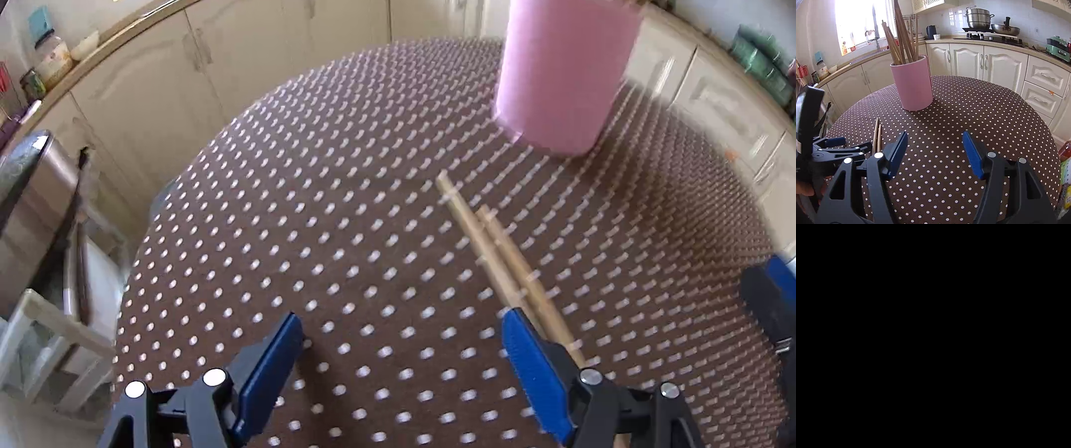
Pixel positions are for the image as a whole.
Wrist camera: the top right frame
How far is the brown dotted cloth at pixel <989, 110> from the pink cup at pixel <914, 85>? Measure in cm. ~16.7 centimetres
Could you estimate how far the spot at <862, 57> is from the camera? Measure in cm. That's 126.4 centimetres.
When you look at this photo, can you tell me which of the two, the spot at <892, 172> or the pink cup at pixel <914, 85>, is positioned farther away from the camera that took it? The pink cup at pixel <914, 85> is further.
